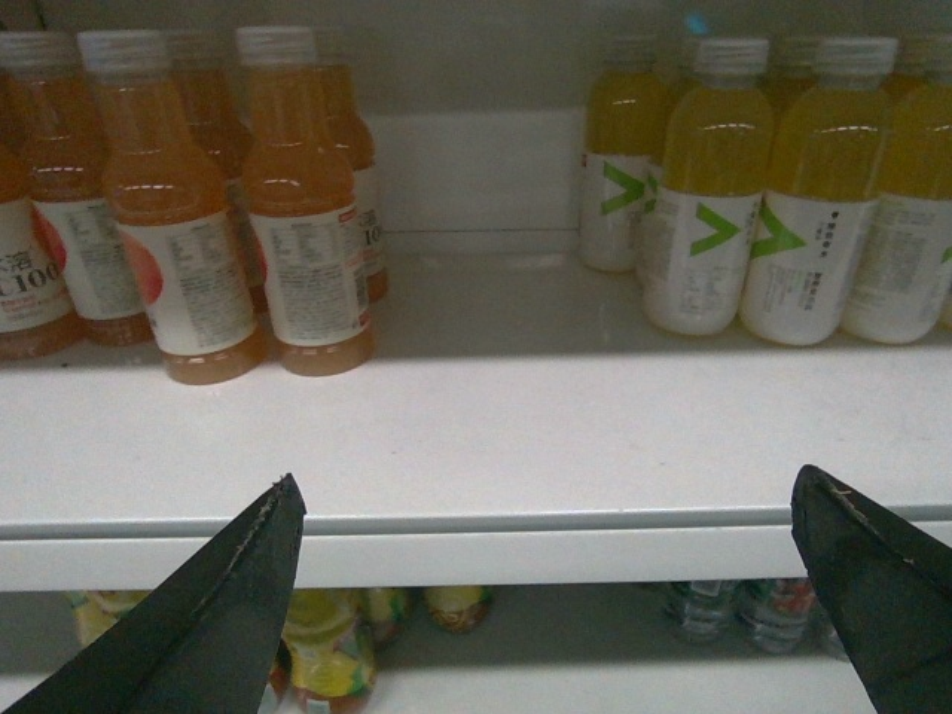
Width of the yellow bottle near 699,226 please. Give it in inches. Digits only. 2.4
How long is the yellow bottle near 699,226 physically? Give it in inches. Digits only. 7.1
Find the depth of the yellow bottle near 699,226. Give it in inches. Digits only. 14.6
